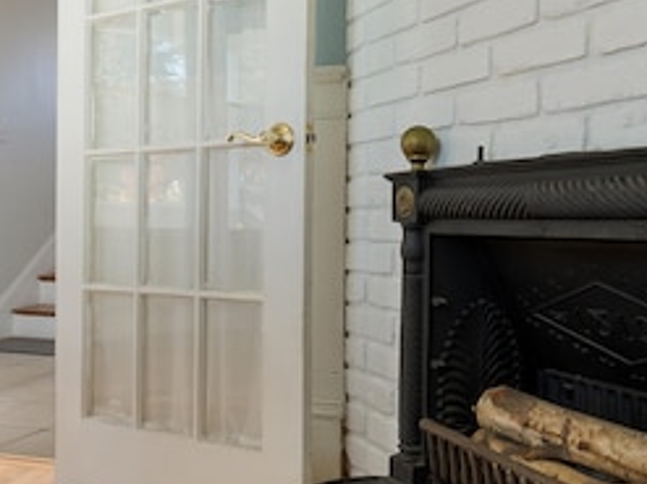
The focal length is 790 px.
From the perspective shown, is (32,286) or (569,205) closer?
(569,205)

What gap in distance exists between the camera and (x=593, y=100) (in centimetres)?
114

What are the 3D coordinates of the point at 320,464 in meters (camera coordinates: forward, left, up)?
(1.86, 0.00, -0.52)

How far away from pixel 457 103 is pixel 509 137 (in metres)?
0.18

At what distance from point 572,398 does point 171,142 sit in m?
1.16

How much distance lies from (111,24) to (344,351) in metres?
1.06

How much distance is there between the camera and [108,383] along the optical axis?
6.89 ft

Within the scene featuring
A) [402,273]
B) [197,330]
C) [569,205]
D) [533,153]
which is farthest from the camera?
[197,330]

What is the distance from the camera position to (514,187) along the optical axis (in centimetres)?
118

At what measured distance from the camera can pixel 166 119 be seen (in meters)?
2.01

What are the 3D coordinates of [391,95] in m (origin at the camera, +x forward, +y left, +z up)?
(1.70, -0.15, 0.32)

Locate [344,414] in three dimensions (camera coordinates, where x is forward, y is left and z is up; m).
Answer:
(1.87, -0.05, -0.41)

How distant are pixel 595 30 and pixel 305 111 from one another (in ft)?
2.51

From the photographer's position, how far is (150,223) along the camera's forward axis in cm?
203

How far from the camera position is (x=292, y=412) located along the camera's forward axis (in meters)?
1.78

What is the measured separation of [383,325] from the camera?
1716 mm

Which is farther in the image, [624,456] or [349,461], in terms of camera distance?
[349,461]

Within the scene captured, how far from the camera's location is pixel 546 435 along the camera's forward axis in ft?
4.03

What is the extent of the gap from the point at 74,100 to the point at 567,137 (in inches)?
55.8

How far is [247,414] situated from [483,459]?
0.77m

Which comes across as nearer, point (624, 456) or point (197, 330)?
point (624, 456)

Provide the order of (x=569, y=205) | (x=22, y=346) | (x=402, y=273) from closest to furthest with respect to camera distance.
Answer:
(x=569, y=205) < (x=402, y=273) < (x=22, y=346)

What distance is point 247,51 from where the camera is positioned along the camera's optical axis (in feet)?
6.16
